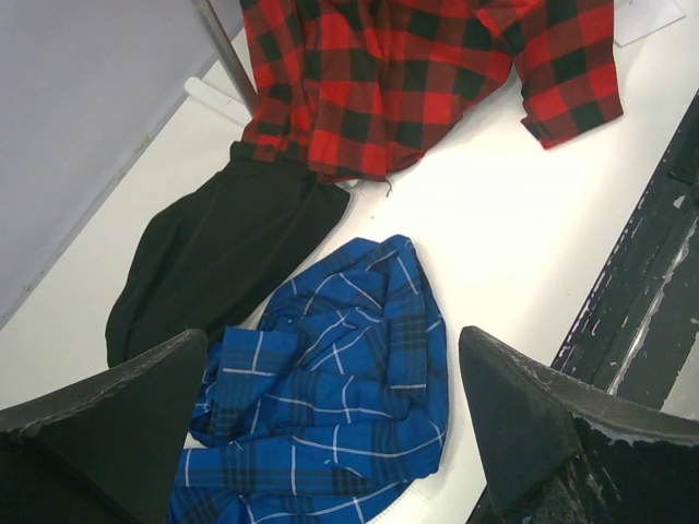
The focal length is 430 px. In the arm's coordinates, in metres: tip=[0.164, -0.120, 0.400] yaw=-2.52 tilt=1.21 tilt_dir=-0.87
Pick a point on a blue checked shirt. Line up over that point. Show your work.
Blue checked shirt: pixel (328, 415)
Going straight down, the gripper lands at: (407, 397)
Offset right in the picture: about -0.095 m
Offset up in the picture: about -0.016 m
Picture right, in the arm's axes = (cos(yaw), sin(yaw)) = (cos(-2.52), sin(-2.52)) = (-0.813, -0.582)
Picture up, in the arm's axes = (-sin(yaw), cos(yaw)) = (0.582, -0.813)
Move = offset right * picture right + offset up * picture up = -0.095 * (-0.813, -0.582) + (-0.016) * (0.582, -0.813) = (0.068, 0.068) m
New position = tip + move = (0.164, -0.120) + (0.068, 0.068) = (0.232, -0.052) m
Distance to move = sqrt(0.068^2 + 0.068^2) = 0.096 m
Lined up before the move (within 0.02 m)? 0.096 >= 0.02, so no
